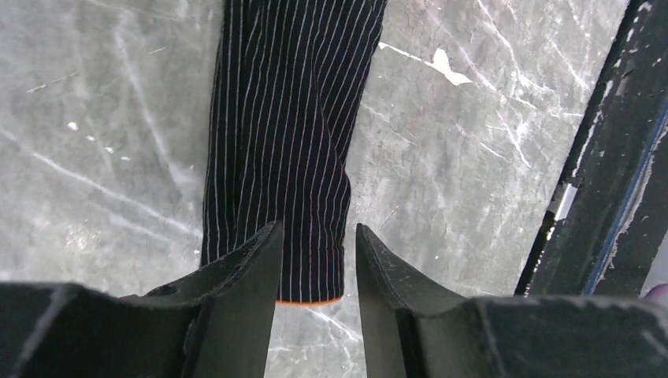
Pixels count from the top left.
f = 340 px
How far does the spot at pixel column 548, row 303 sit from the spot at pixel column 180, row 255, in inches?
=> approx. 8.3in
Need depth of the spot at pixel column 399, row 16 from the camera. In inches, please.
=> approx. 8.3in
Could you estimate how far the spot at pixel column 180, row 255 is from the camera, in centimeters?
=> approx. 20.7cm
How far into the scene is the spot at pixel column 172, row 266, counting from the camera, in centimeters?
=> approx. 20.7cm
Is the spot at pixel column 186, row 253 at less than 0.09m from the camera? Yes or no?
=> no
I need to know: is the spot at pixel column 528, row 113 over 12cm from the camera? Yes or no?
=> yes
